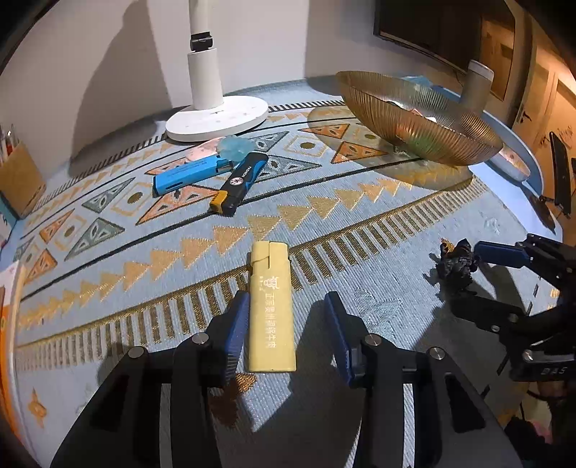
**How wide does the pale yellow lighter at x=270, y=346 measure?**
2.2 cm

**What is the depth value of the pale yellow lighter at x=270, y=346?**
10.3 cm

